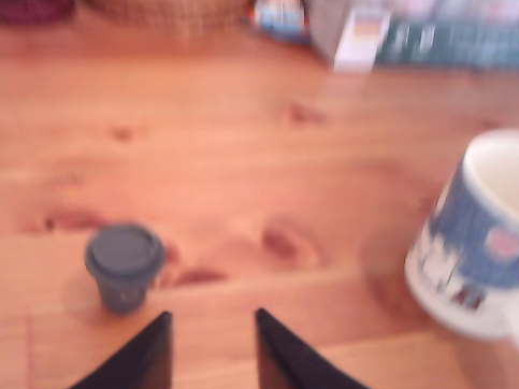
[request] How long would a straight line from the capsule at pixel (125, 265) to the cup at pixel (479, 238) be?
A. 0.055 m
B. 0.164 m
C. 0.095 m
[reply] B
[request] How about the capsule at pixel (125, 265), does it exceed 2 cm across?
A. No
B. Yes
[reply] B
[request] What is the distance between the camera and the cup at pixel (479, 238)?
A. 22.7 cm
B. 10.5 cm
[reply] A
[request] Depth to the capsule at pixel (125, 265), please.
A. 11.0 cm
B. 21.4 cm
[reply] B
